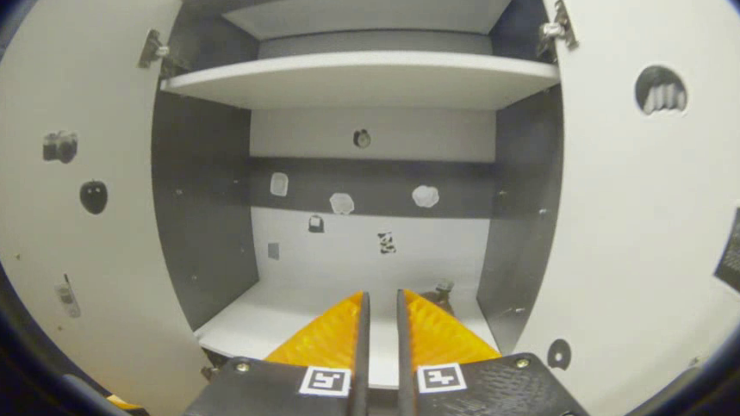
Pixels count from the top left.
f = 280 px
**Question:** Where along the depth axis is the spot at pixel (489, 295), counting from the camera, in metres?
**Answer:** 0.468

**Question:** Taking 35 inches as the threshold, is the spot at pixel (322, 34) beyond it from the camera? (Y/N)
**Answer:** N

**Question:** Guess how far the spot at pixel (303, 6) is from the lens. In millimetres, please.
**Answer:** 316

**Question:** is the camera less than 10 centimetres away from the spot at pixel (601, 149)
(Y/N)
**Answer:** N

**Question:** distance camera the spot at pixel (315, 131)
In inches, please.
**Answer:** 20.5

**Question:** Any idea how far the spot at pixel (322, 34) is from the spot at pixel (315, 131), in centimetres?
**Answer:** 23.7

